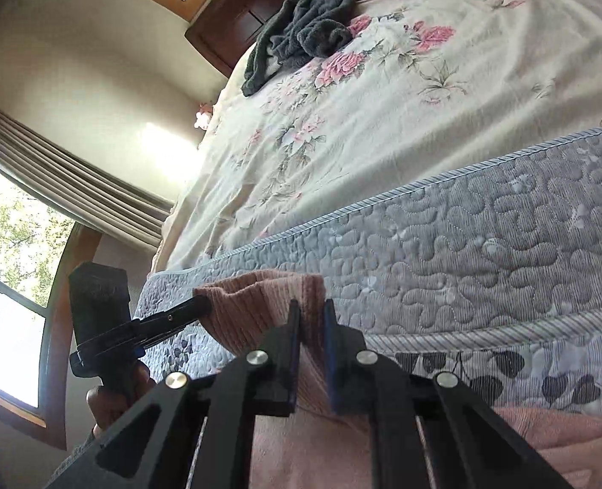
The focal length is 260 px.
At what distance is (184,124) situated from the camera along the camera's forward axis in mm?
1672

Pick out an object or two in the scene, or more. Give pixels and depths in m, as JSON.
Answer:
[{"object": "grey clothes", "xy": [305, 34], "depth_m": 0.571}]

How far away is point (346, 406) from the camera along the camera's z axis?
0.071 metres

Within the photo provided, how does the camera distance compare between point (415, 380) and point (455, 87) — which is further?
point (455, 87)

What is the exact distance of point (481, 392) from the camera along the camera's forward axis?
0.440 ft

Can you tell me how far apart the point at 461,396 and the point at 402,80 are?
44.9 centimetres

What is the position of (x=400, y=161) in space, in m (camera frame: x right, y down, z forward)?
(0.118, -0.099, 0.284)

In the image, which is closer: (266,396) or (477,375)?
(266,396)

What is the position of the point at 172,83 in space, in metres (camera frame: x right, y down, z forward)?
(-1.038, -1.279, 1.613)

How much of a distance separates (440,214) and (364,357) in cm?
19.8

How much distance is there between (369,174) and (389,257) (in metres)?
0.114

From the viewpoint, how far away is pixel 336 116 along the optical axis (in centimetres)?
45.6

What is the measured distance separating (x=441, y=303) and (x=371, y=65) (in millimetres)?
479

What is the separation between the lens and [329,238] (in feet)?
1.140

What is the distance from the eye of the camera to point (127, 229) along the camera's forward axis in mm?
1216

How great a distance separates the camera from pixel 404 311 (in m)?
0.226

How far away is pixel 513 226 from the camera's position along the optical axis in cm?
16.2
